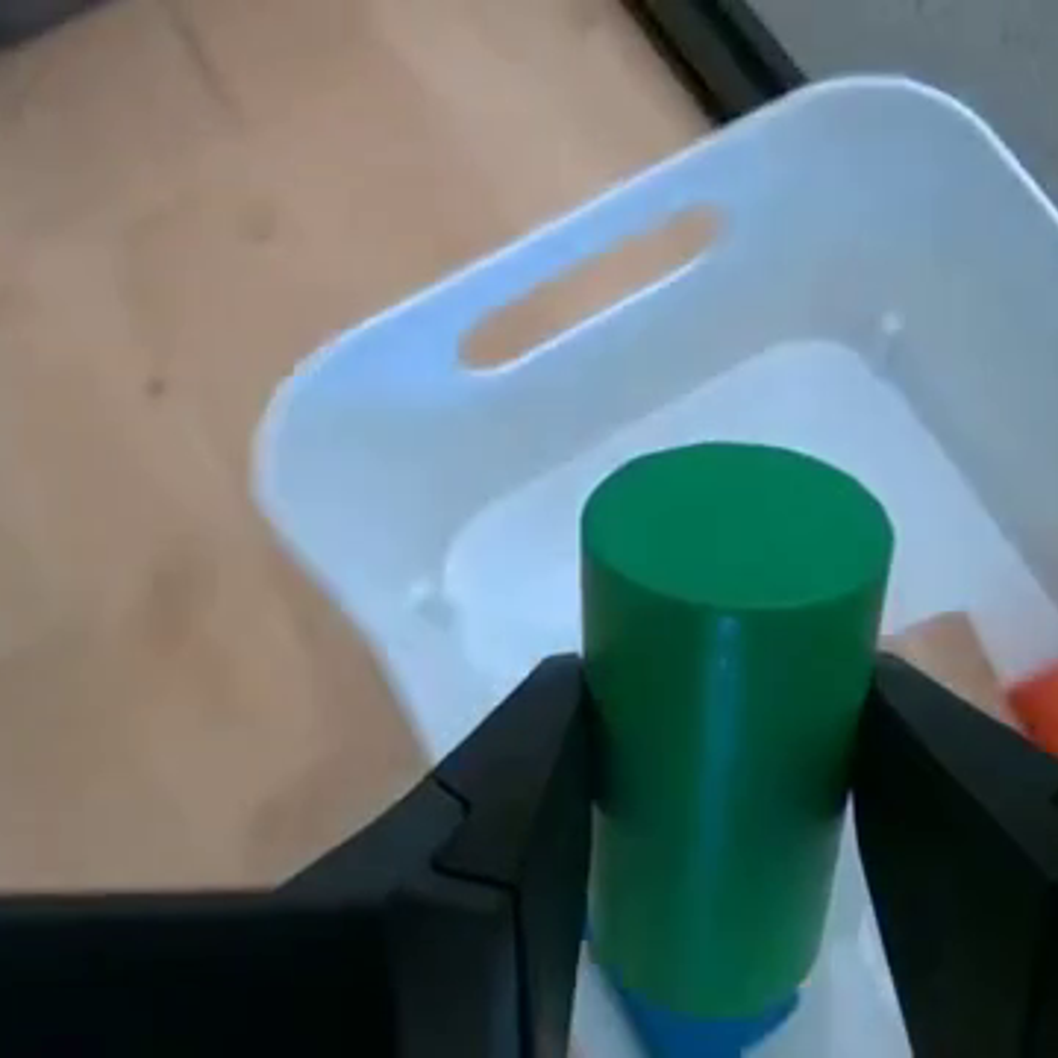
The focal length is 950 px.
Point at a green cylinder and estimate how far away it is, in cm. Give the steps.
Location: (736, 539)
Edges: (601, 730), (853, 730)
Size in the image = 853 − 601 = 252 px
True size ≈ 2.3 cm
Depth = focal length × true size ÷ size in the image = 950 × 2.3 ÷ 252 = 8.7 cm
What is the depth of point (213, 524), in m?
0.24
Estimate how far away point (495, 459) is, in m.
0.22
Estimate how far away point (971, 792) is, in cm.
7.2
